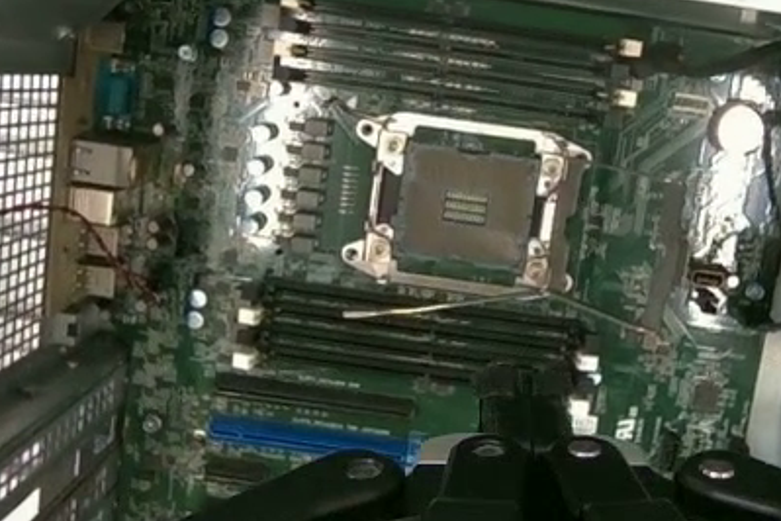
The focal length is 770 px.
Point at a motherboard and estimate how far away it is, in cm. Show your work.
Location: (368, 190)
Edges: (81, 241), (773, 280)
Size in pixels = √((773 - 81)² + (280 - 241)²) = 693 px
Physical size ≈ 30.2 cm
Distance from the camera = focal length · physical size / size in pixels = 770 · 30.2 / 693 = 33.6 cm
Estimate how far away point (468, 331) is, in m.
0.342
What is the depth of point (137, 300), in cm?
34.3
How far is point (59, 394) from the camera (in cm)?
30.0
